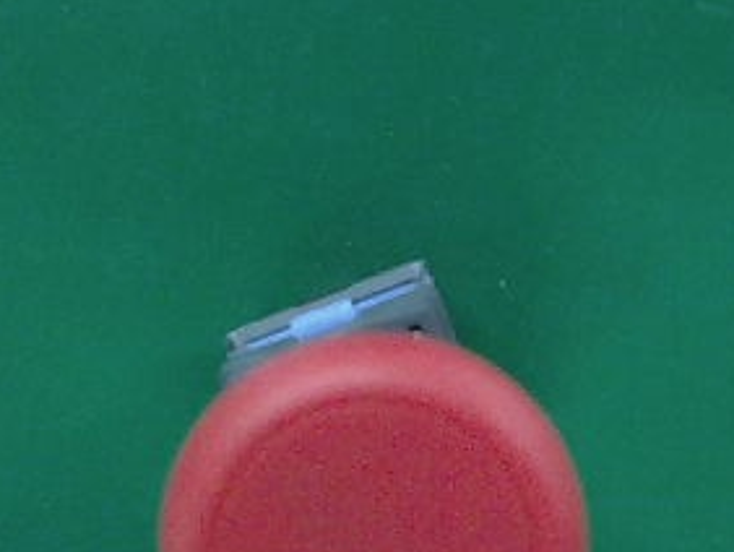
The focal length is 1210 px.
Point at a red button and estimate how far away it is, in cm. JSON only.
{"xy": [378, 527], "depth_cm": 13.3}
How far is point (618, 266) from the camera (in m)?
0.176
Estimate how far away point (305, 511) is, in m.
0.133
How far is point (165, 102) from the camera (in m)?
0.173
